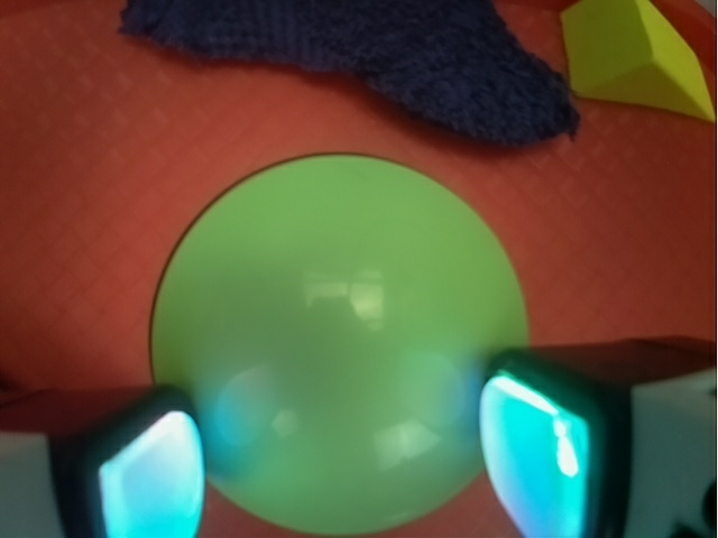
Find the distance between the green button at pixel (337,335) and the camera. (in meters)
0.065
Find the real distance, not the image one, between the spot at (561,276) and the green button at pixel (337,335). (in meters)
0.075
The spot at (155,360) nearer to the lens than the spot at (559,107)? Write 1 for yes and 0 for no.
1
